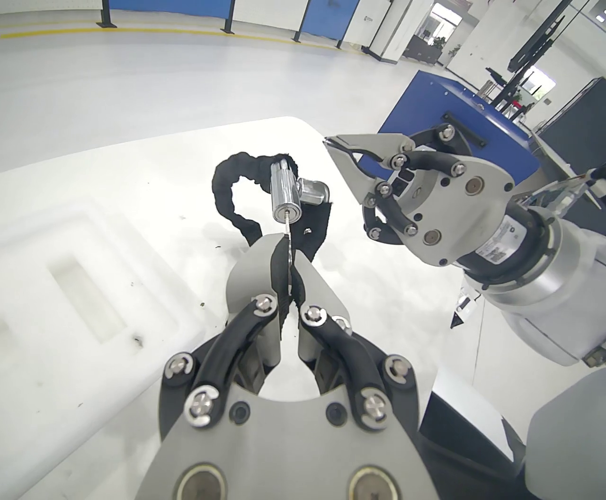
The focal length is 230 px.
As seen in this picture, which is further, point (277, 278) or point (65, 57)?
point (65, 57)

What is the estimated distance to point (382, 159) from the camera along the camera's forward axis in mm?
143

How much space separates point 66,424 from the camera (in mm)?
146

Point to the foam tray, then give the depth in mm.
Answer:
(142, 283), 217 mm

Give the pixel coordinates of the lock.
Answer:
(282,188)

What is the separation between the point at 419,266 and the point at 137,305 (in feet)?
1.549

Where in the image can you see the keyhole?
[286,215]

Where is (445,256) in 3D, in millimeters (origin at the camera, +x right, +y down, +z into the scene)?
(110, 2, 156)

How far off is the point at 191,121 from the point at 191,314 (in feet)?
5.583

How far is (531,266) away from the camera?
0.461ft

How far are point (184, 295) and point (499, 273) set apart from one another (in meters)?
0.295

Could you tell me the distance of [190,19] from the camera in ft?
7.723

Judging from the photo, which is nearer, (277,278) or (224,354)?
(224,354)

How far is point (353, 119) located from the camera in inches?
98.29

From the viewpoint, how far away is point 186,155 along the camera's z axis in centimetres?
39.6

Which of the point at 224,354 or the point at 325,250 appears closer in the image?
the point at 224,354

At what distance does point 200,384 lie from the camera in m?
0.064

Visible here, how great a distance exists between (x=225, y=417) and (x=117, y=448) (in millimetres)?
210

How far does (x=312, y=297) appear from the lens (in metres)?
0.100

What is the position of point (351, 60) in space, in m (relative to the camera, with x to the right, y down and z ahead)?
(1.109, -3.499, 3.923)
